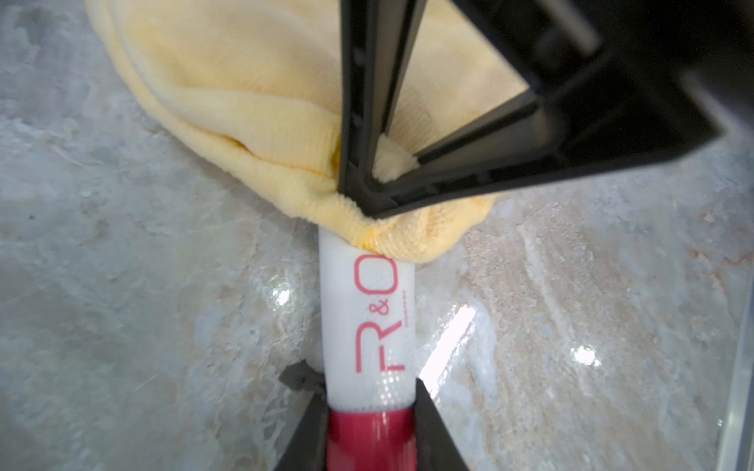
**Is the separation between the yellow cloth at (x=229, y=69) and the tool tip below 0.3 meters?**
Yes.

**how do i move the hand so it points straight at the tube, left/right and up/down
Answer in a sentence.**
Getting the TCP in line with the tube takes 0.002 meters to the left and 0.039 meters up.

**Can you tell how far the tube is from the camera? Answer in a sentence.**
The tube has a depth from the camera of 0.082 meters.

